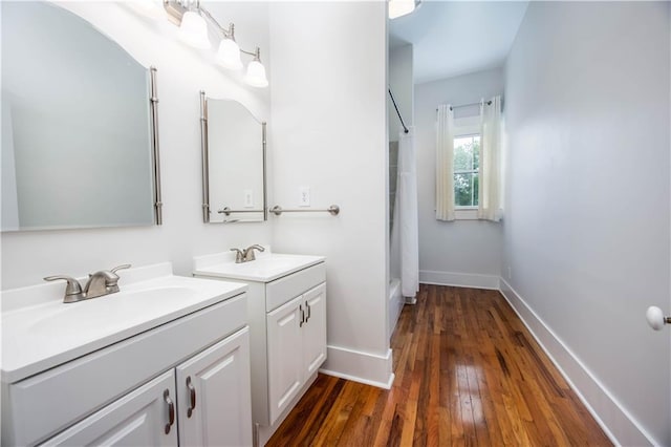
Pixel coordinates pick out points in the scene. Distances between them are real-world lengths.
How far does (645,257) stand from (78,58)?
2259 mm

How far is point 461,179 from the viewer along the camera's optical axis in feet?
12.5

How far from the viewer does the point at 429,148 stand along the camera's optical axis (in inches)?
152

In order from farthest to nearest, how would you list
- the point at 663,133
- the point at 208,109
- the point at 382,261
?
the point at 382,261 → the point at 208,109 → the point at 663,133

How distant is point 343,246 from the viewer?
178cm

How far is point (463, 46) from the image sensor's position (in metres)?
3.04

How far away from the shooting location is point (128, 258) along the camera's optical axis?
3.62 feet

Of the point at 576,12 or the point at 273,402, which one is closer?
the point at 273,402

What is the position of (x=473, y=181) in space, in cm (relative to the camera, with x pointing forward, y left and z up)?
(375, -190, 59)

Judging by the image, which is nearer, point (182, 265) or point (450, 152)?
point (182, 265)

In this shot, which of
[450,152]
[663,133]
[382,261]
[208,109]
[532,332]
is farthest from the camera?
[450,152]

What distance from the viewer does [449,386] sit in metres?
1.66

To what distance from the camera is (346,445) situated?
1.25 m

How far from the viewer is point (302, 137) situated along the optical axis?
6.11 ft

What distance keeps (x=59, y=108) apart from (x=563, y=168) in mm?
2579

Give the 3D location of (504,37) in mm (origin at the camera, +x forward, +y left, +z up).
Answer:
(2895, -1799, 1977)

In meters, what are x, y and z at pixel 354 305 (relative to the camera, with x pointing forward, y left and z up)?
(1.77, -0.13, -0.53)

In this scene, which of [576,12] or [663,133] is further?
[576,12]

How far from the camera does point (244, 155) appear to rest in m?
1.71

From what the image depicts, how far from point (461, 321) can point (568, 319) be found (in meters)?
1.00

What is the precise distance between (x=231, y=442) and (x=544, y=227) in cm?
245

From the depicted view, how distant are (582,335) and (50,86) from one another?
2692 millimetres

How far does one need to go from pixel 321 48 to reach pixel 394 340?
226cm
